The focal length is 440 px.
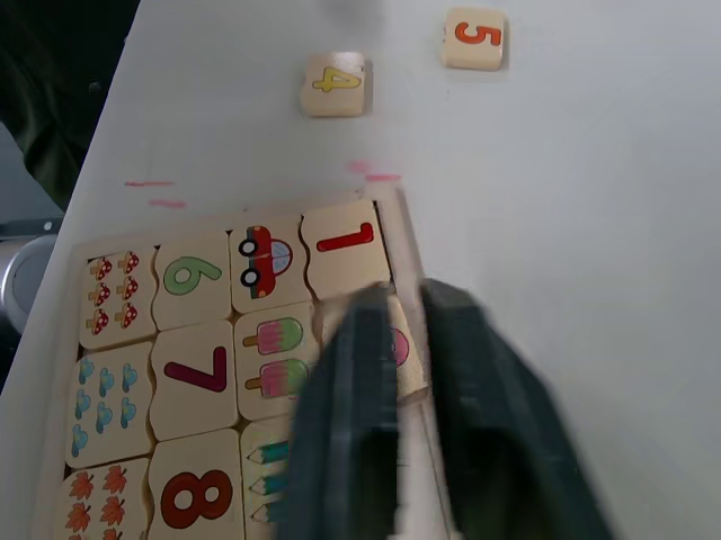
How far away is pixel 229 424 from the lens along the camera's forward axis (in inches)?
5.26

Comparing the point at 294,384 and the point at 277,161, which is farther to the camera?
the point at 277,161

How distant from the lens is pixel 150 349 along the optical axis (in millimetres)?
147

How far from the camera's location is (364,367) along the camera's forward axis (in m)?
0.07

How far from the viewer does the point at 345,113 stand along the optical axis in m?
0.19

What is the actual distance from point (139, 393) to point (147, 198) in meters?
0.08

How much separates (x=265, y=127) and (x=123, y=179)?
6.4 cm

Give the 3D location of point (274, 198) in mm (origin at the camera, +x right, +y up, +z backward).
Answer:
(-34, 27, -173)

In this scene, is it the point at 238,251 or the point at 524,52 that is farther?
the point at 524,52

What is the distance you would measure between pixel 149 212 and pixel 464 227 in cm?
12.5

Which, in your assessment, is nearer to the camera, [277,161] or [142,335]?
[142,335]

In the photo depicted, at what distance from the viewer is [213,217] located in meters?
0.17

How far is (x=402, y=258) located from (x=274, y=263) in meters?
0.05

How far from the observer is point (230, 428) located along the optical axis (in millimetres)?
133

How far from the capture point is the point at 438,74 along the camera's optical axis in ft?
0.63

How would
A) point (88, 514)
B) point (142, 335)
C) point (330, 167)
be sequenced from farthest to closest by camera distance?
1. point (330, 167)
2. point (142, 335)
3. point (88, 514)

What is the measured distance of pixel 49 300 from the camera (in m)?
0.16

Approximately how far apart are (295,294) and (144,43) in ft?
0.56

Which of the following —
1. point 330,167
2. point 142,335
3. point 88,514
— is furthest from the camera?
point 330,167

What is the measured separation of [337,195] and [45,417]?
126mm

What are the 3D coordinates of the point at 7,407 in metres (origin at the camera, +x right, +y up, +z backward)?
(-0.120, -0.048, -0.147)

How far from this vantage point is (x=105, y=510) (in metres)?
0.13

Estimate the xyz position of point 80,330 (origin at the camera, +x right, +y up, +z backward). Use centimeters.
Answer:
(-9.9, -2.3, -15.4)
